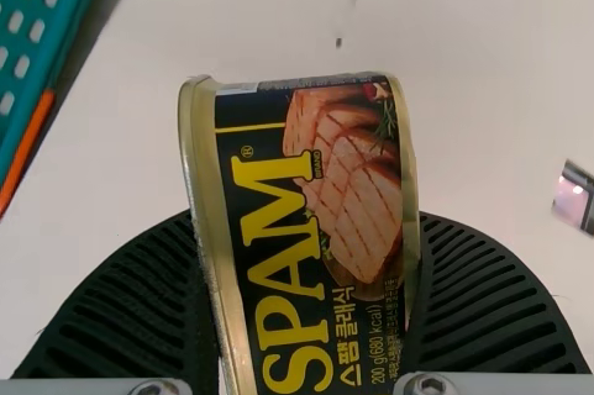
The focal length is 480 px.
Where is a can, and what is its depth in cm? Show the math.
Pixel: (299, 167)
Edge pixels: (202, 264), (418, 230)
Span in pixels = sqrt((418 - 202)**2 + (264 - 230)**2) = 219 px
Real span ~ 4.8 cm
Distance = focal length * real span / span in pixels = 480 * 4.8 / 219 = 10.5 cm
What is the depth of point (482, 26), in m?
0.39
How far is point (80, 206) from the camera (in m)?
0.27
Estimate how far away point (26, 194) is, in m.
0.26
